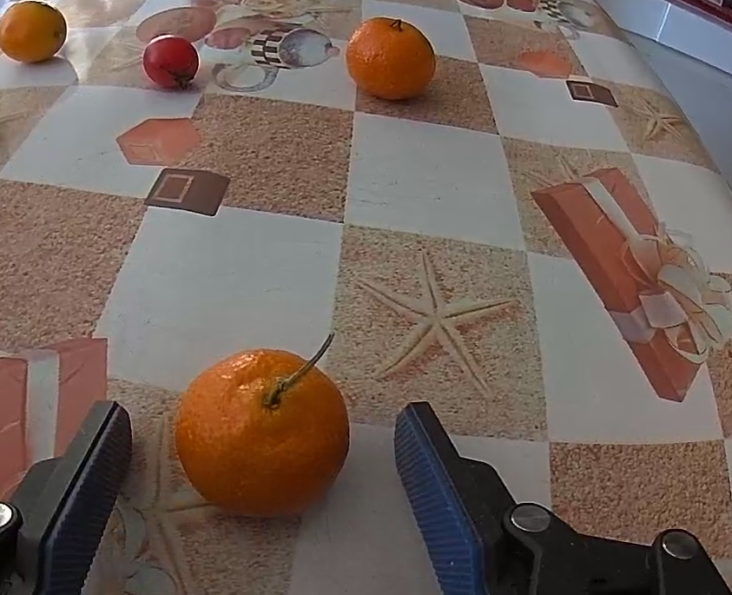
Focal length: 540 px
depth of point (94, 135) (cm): 17.9
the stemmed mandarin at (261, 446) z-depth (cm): 9.6
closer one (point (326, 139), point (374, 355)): point (374, 355)
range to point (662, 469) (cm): 13.2
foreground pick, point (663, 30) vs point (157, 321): point (157, 321)
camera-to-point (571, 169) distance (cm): 20.5
